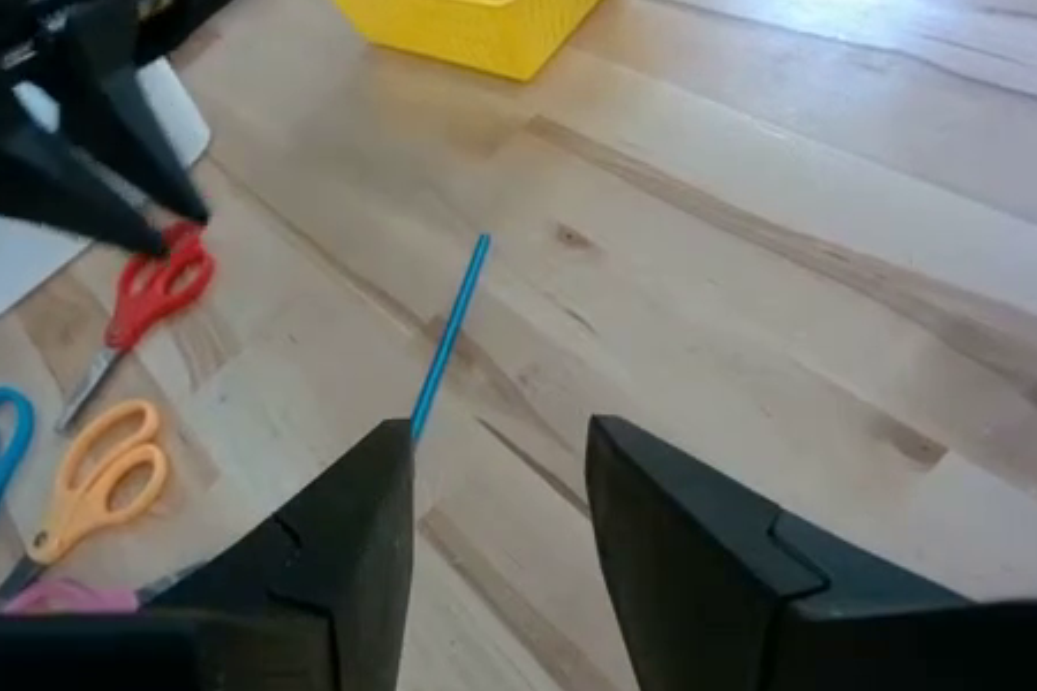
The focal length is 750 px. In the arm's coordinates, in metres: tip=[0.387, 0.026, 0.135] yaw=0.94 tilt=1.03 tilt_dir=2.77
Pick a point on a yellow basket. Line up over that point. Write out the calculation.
Yellow basket: pixel (459, 12)
Going straight down, the gripper lands at: (677, 659)
Gap right in the picture ≈ -0.045 m
Gap up in the picture ≈ 0.284 m
Picture right, in the arm's axes = (cos(yaw), sin(yaw)) = (cos(0.94), sin(0.94)) = (0.590, 0.808)
Picture up, in the arm's axes = (-sin(yaw), cos(yaw)) = (-0.808, 0.590)
Move = gap right × picture right + gap up × picture up = -0.045 × (0.590, 0.808) + 0.284 × (-0.808, 0.590) = (-0.256, 0.131) m
Target = tip + move = (0.387, 0.026) + (-0.256, 0.131) = (0.131, 0.157) m
Distance to move = √((-0.256)² + 0.131²) = 0.288 m
Lined up before moving (within 0.02 m)? 0.288 ≥ 0.02, so no
